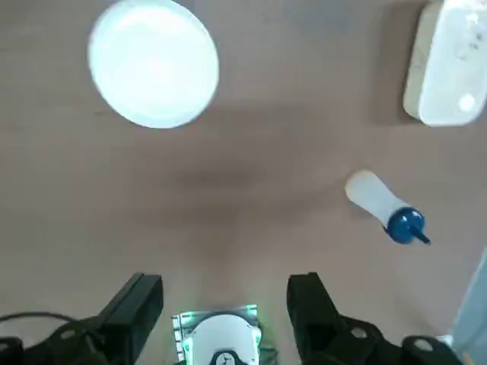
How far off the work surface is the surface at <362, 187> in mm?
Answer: about 39 mm
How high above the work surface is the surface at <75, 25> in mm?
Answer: about 0 mm
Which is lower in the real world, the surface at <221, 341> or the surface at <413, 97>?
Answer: the surface at <413, 97>
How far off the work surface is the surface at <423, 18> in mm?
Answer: about 19 mm
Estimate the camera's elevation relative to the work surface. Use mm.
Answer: about 503 mm
